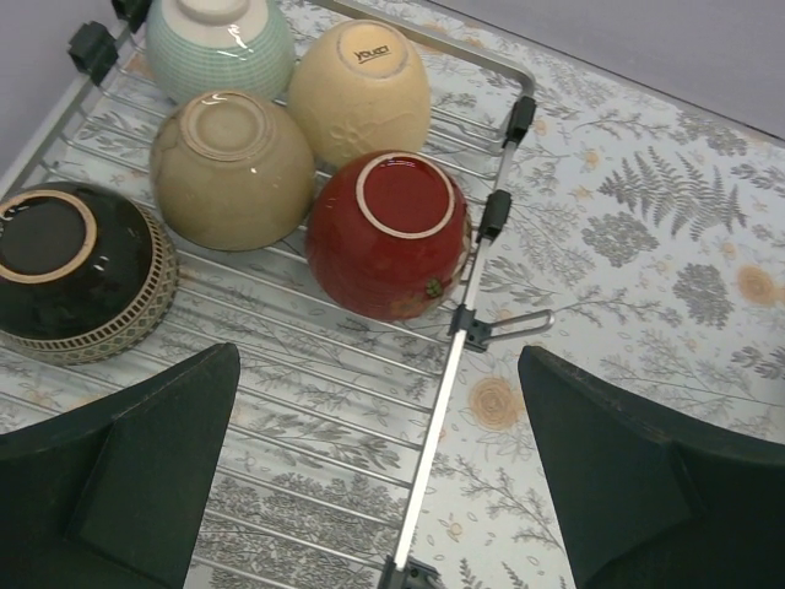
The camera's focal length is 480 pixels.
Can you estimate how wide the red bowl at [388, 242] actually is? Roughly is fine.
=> 101 millimetres wide.
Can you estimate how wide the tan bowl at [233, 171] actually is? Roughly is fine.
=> 100 millimetres wide.
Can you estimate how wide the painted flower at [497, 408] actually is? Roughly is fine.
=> 40 millimetres wide.
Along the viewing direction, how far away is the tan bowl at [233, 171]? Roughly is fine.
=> The camera is 280 millimetres from the tan bowl at [233, 171].
